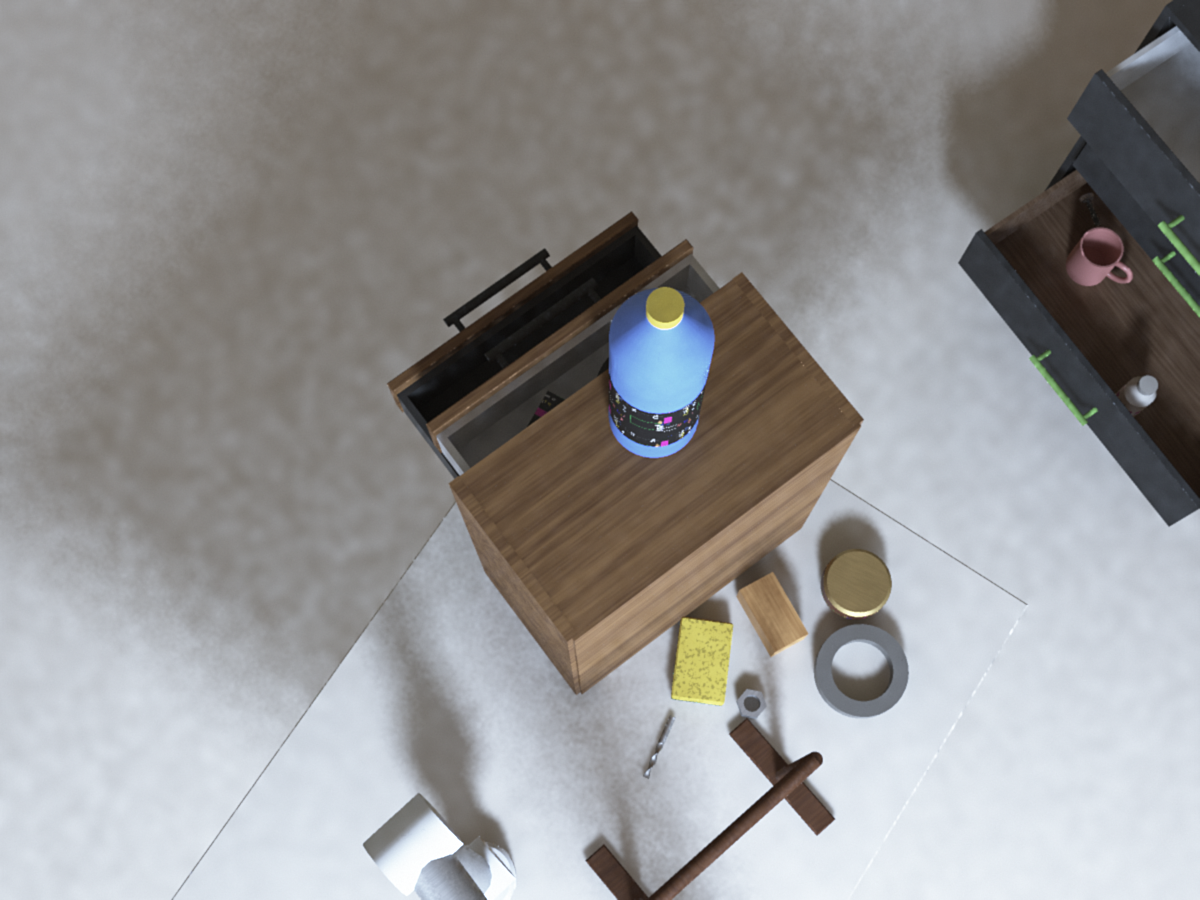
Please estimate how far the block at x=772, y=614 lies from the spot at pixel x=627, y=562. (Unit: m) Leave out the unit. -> 0.47
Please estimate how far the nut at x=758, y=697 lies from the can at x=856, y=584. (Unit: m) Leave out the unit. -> 0.18
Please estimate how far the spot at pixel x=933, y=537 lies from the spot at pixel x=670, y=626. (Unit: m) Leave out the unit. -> 0.94
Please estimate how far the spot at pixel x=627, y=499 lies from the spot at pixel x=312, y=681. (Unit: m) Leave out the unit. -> 1.34
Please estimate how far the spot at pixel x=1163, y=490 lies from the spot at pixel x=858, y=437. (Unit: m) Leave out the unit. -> 0.53
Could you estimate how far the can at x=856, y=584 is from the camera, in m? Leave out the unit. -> 1.96
